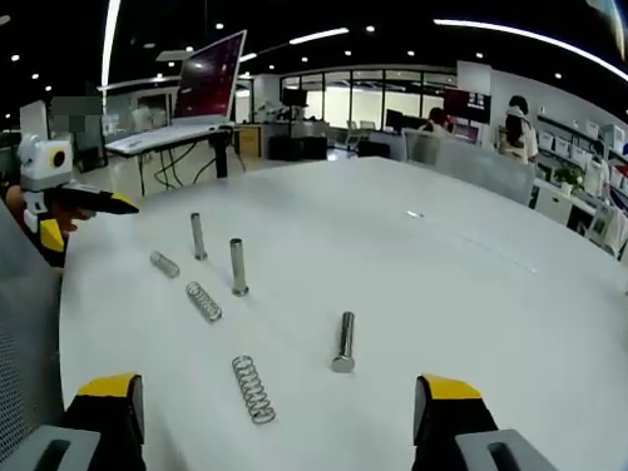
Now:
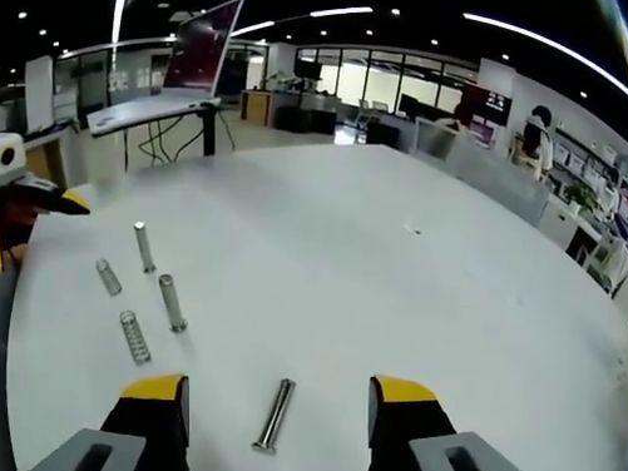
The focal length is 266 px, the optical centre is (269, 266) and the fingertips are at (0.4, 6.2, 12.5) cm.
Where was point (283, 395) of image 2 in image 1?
[347, 322]
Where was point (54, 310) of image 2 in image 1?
[112, 294]
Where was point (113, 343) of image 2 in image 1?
[181, 310]
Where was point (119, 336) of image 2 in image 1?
[185, 305]
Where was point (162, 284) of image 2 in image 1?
[232, 246]
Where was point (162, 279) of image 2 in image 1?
[233, 242]
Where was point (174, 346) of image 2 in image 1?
[240, 305]
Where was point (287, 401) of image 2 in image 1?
[351, 326]
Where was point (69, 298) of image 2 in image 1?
[127, 284]
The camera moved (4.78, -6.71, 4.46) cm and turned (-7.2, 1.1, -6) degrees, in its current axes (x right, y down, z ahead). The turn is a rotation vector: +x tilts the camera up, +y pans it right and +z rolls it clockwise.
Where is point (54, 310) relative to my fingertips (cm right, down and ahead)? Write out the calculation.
Match in image 1: (112, 294)
Lens distortion: too large to triangulate
Depth ≈ 21.8 cm
Right of the camera ≈ -23.6 cm
Down from the camera ≈ 4.8 cm
Offset = (right, down, depth) − fingertips = (-23.6, 4.8, 21.8) − (0.4, 6.2, 12.5) = (-24.0, -1.4, 9.3) cm
Between the fingers? no
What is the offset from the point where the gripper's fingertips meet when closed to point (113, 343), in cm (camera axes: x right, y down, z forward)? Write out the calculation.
Match in image 1: (181, 310)
Lens distortion: too large to triangulate
Depth ≈ 20.1 cm
Right of the camera ≈ -14.0 cm
Down from the camera ≈ 6.9 cm
Offset = (right, down, depth) − fingertips = (-14.0, 6.9, 20.1) − (0.4, 6.2, 12.5) = (-14.4, 0.7, 7.6) cm
Between the fingers? no
